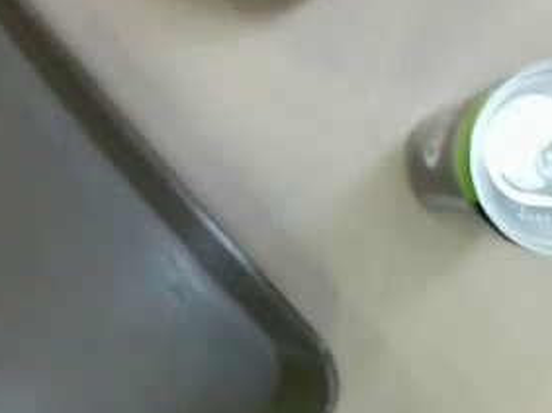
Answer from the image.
If I drew a straight line from the surface at <394, 271> to the surface at <12, 108>, how long would it be, in inches? Approx. 6.9 inches.
What's the camera's distance to the surface at <161, 241>, in inches? Approx. 11.2 inches.
Report the depth value at the surface at <400, 120>. [inches] Approx. 11.7 inches.
